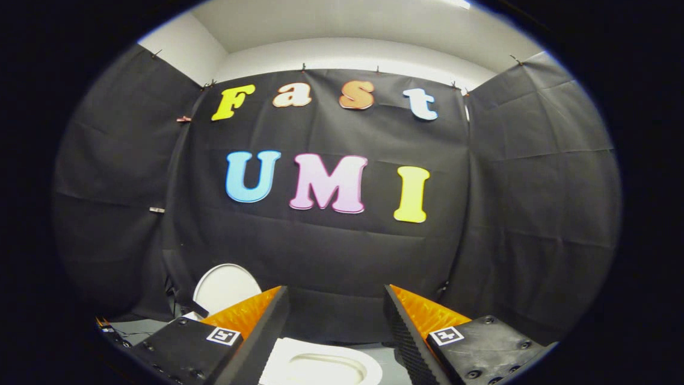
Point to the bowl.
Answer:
(317, 373)

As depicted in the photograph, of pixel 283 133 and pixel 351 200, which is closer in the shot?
pixel 351 200

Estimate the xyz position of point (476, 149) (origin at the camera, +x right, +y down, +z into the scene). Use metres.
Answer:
(0.784, -0.309, 0.943)

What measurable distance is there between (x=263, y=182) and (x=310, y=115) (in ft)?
1.69

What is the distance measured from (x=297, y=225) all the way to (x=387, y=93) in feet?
3.46

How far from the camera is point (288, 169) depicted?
996mm

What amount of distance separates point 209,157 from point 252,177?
0.40m

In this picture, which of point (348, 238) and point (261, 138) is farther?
point (261, 138)

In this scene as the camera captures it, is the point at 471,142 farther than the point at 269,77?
No

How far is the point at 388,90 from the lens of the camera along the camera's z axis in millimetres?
1093

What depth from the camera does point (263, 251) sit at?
921 mm

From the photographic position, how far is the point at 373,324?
83.2 centimetres

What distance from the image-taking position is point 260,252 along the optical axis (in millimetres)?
920

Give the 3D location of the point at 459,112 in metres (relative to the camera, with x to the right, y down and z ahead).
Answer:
(0.778, -0.634, 1.043)

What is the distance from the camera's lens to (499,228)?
70.0 centimetres

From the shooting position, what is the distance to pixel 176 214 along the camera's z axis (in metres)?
0.98

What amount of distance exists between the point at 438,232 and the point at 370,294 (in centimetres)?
50.5

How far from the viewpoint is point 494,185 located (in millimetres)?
785
